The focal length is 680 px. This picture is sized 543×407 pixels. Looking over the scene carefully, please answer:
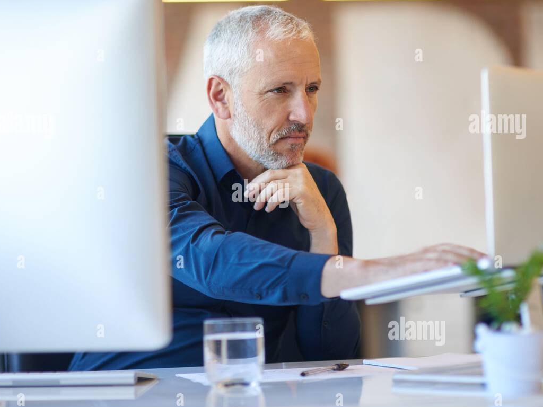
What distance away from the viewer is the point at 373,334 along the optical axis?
3735 millimetres

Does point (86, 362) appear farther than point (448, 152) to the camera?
No

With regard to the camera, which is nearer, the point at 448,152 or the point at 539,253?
the point at 539,253

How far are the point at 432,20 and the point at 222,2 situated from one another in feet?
4.31

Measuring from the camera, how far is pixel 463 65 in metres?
4.27

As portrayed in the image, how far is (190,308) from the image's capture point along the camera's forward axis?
1.55m

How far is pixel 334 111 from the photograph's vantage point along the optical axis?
13.7 ft

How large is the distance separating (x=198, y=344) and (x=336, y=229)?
0.58 meters

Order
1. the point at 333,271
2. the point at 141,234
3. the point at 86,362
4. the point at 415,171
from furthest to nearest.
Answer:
the point at 415,171 > the point at 86,362 > the point at 333,271 > the point at 141,234

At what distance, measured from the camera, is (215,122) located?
6.05ft

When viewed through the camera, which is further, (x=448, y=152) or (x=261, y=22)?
(x=448, y=152)

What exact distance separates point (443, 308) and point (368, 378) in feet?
10.4

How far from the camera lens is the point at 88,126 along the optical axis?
753 millimetres

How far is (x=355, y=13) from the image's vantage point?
4.24m

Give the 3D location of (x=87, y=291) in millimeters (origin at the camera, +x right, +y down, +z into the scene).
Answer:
(-208, 100, 765)

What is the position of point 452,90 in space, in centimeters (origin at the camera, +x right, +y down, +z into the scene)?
(112, -70, 425)

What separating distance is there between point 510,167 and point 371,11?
3466mm

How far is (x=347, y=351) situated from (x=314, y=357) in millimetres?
85

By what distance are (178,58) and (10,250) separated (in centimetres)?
350

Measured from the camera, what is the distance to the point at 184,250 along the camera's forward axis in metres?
1.33

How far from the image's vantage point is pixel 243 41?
175 centimetres

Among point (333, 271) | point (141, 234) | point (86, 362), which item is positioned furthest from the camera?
point (86, 362)

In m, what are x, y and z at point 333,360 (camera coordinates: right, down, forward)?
(0.14, 0.36, 1.57)
